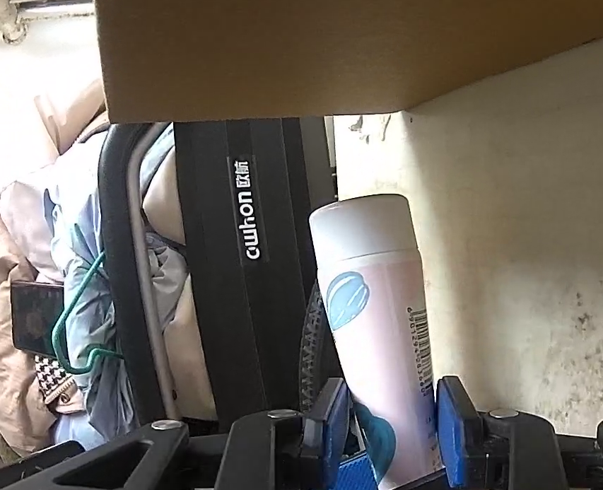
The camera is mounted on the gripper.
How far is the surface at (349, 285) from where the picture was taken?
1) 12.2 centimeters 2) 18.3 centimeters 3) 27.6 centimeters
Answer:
1)
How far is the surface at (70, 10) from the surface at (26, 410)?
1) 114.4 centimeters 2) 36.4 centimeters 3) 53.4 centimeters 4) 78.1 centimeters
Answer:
1)
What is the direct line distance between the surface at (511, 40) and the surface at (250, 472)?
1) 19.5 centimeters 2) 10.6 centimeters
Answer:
2)
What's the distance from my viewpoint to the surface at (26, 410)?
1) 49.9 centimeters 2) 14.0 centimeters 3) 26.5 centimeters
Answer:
1)
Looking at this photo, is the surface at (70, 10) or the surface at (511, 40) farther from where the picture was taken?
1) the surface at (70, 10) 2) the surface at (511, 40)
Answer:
1)
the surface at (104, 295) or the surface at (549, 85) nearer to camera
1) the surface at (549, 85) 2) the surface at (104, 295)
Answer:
1)
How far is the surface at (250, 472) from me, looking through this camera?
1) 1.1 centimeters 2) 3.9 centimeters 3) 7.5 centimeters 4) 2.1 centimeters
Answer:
3)
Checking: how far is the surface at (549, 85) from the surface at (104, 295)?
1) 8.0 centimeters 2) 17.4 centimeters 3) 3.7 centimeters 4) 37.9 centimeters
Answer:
4)
